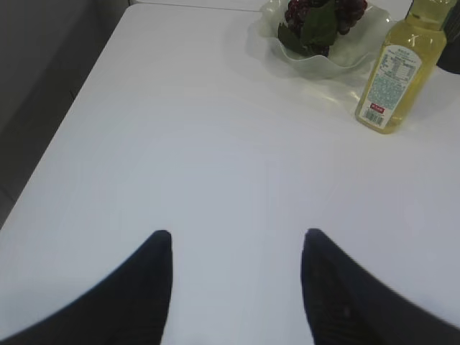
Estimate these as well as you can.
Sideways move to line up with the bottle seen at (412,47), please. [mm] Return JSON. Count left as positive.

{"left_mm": -191}

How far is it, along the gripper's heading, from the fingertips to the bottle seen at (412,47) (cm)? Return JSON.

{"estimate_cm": 30.2}

